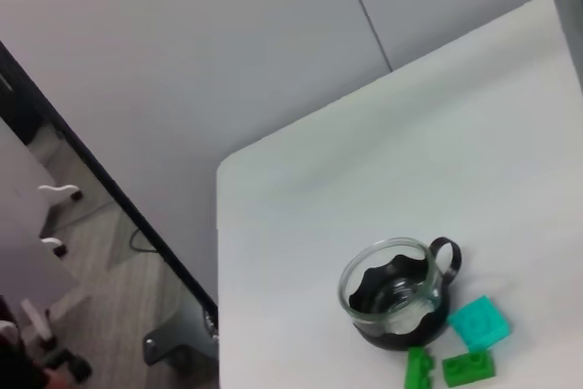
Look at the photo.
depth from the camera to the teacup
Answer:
0.466 m.
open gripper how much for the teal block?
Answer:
0.032 m.
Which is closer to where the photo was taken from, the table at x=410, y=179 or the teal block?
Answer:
The teal block.
